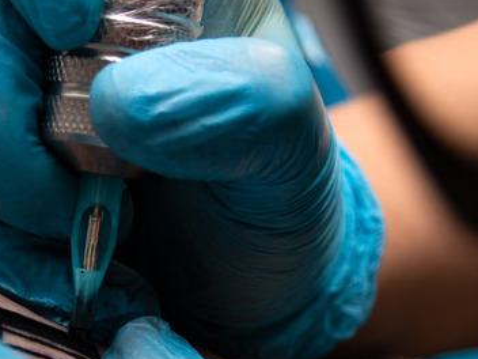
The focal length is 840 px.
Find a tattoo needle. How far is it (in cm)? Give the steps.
Position in the image: (93, 244)
Opposite edges: (79, 339), (102, 174)
Span in the image = sqrt((102 - 79)^2 + (339 - 174)^2) = 167 px
Real span ≈ 3.2 cm
Distance from the camera = focal length * real span / span in the image = 840 * 3.2 / 167 = 16.1 cm
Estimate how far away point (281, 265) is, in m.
0.192
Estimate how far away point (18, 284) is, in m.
0.180
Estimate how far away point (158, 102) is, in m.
0.142
